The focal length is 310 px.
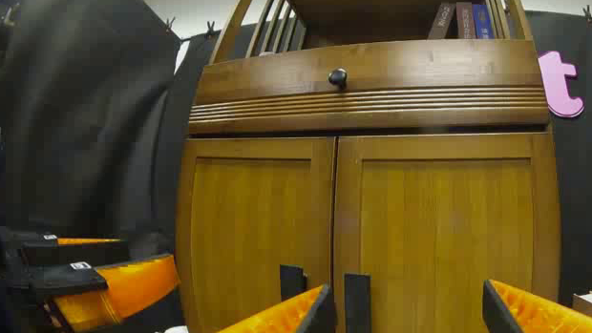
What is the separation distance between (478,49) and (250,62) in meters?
0.389

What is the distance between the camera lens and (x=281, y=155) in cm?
45.1

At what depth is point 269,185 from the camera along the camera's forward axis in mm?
452

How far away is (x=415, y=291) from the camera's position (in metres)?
0.328

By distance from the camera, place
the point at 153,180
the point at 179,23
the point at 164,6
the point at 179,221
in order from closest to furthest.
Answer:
the point at 179,221 → the point at 153,180 → the point at 179,23 → the point at 164,6

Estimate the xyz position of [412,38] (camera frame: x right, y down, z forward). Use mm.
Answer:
(330, -445, 800)

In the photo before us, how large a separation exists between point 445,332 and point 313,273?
195 mm

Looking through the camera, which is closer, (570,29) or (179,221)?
(179,221)

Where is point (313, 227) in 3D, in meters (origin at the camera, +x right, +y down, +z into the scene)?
(0.021, 0.094, 0.409)

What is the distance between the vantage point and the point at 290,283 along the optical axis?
37.1 centimetres

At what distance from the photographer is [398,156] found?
0.370 metres

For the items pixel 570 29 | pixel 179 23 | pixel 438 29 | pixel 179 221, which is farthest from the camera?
pixel 179 23

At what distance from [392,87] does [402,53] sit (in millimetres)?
68

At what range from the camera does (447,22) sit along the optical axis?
0.575 m

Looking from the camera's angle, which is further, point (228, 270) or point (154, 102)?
point (154, 102)

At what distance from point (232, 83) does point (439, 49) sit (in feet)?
1.172

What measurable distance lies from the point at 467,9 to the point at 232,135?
2.094 feet

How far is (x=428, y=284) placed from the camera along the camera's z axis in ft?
1.059

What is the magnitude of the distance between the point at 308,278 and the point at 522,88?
1.382 ft

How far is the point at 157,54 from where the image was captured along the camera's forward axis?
4.136ft

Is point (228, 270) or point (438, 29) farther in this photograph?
point (438, 29)

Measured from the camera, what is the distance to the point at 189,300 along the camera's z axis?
0.486 m

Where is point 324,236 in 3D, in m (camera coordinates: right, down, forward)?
(0.033, 0.106, 0.400)
